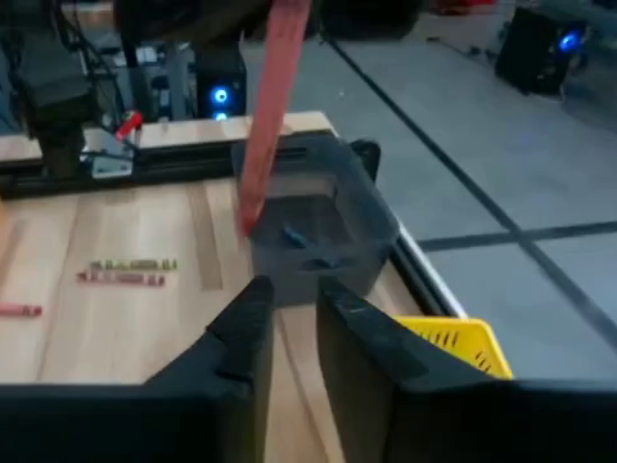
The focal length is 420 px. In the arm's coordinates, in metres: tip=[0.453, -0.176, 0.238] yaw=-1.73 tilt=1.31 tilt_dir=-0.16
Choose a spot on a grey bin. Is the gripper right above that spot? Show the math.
Grey bin: pixel (360, 211)
Spot straight below the gripper: below the image
Gap right in the image: about 0.104 m
Gap up in the image: about 0.323 m
Image right, in the arm's axes = (cos(yaw), sin(yaw)) = (cos(-1.73), sin(-1.73)) = (-0.159, -0.987)
Image up, in the arm's axes = (-sin(yaw), cos(yaw)) = (0.987, -0.159)
Move = gap right * image right + gap up * image up = 0.104 * (-0.159, -0.987) + 0.323 * (0.987, -0.159) = (0.302, -0.154) m
Goal = tip + move = (0.453, -0.176) + (0.302, -0.154) = (0.755, -0.330) m
Distance to move = sqrt(0.302^2 + (-0.154)^2) = 0.339 m
Lined up (within 0.02 m)? 0.339 >= 0.02, so no
